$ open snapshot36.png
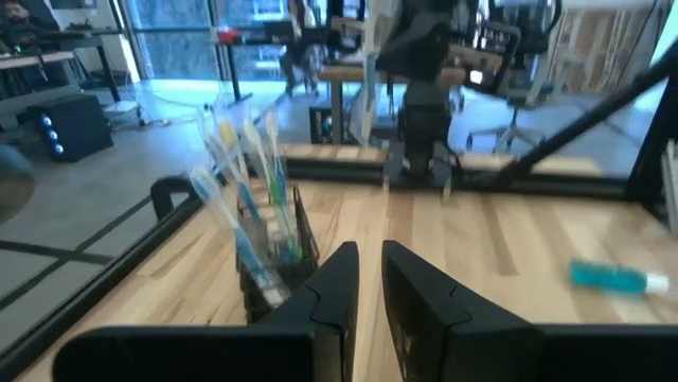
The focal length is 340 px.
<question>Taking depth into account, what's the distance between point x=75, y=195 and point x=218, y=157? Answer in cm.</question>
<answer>It comes to 272.1 centimetres.</answer>
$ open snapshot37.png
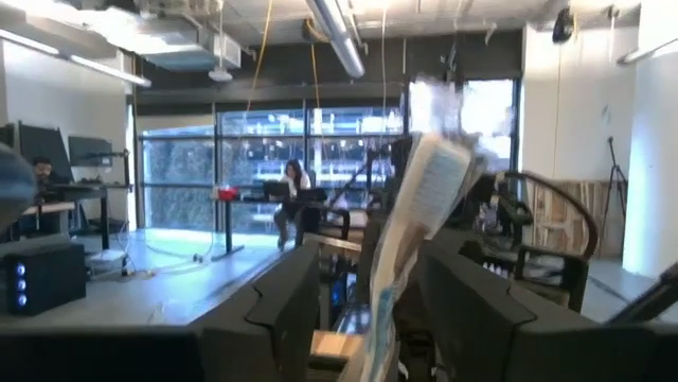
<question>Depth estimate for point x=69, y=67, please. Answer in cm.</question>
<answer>It's roughly 438.4 centimetres from the lens.</answer>
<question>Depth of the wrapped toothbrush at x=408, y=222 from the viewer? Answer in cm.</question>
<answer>The depth is 11.5 centimetres.</answer>
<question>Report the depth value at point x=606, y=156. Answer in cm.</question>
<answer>Depth: 378.2 centimetres.</answer>
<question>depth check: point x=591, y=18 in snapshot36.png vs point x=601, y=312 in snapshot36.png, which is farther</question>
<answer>It would be point x=591, y=18 in snapshot36.png.</answer>
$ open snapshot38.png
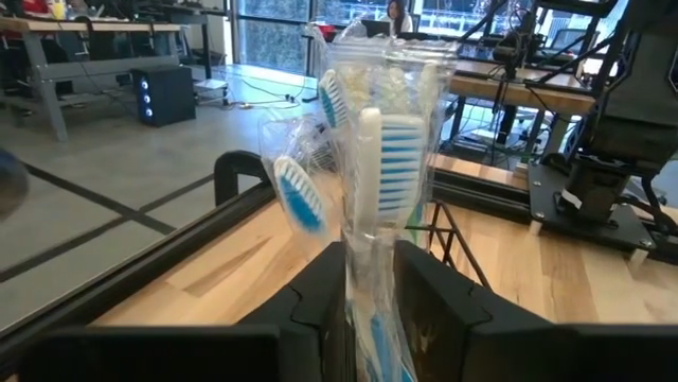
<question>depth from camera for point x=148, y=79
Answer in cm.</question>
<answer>Its depth is about 290.7 centimetres.</answer>
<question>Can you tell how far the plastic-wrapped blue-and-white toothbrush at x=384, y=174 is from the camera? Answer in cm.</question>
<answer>Its depth is about 9.8 centimetres.</answer>
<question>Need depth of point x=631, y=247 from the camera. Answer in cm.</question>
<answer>It's 37.8 centimetres away.</answer>
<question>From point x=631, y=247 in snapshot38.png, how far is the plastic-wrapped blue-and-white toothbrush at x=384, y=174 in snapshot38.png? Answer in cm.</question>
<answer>Looks like 42.4 centimetres.</answer>
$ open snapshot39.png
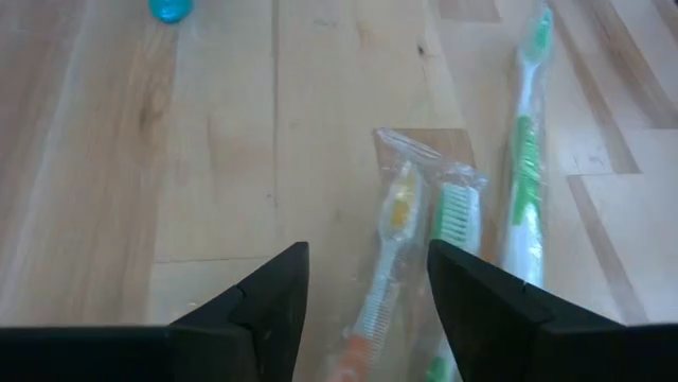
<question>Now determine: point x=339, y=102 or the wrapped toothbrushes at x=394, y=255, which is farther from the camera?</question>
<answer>Point x=339, y=102 lies farther out.</answer>
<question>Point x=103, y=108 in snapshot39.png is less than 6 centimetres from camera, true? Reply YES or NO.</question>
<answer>NO</answer>
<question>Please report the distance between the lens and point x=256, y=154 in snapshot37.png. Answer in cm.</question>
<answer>The camera is 477.1 centimetres from point x=256, y=154 in snapshot37.png.</answer>
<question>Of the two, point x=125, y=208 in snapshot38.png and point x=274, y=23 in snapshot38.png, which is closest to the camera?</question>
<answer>Point x=125, y=208 in snapshot38.png is in front.</answer>
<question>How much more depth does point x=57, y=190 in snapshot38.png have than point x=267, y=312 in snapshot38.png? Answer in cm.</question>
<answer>Approximately 197.7 centimetres.</answer>
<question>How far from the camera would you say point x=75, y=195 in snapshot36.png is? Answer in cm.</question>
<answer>Somewhere near 243.1 centimetres.</answer>
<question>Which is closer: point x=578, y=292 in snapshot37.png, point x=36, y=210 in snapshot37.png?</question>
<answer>Should be point x=578, y=292 in snapshot37.png.</answer>
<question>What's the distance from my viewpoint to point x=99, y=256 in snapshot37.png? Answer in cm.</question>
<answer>About 353.7 centimetres.</answer>
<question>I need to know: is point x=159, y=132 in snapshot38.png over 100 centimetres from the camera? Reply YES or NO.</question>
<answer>YES</answer>
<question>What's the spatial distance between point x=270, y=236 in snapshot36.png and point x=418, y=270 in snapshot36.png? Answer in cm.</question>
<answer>34.3 centimetres</answer>
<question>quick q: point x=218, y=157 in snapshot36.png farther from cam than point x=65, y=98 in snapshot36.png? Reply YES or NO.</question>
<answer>NO</answer>
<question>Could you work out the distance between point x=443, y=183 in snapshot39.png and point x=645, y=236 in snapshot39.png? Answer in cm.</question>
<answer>Approximately 9.6 centimetres.</answer>
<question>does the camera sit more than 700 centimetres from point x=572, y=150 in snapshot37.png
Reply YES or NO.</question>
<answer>NO</answer>
